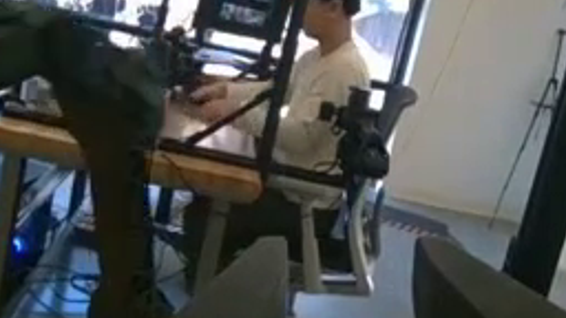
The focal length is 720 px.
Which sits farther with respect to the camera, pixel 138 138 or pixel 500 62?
pixel 500 62

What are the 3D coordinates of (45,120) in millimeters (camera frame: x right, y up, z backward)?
(-665, 108, -2007)

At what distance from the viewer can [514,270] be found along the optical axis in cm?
70.1

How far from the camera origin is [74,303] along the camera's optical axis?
8.305 feet

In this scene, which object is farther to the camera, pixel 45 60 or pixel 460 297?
pixel 45 60

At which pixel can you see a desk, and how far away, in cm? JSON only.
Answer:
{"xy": [215, 175], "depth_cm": 191.3}

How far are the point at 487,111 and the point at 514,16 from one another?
0.64m

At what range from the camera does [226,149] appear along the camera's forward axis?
2.15 metres

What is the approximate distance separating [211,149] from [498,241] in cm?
316.4

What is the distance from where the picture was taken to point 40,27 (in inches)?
19.05

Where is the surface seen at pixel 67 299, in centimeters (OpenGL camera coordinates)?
(-75.9, -49.4, -253.0)

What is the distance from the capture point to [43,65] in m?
0.49

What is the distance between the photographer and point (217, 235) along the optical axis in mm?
1932

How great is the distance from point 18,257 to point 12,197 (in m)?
0.51

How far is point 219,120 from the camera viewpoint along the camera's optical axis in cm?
212.0

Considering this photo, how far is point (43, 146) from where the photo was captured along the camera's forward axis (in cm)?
185.7

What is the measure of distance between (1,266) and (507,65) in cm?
363.4

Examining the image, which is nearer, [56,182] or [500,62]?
[56,182]
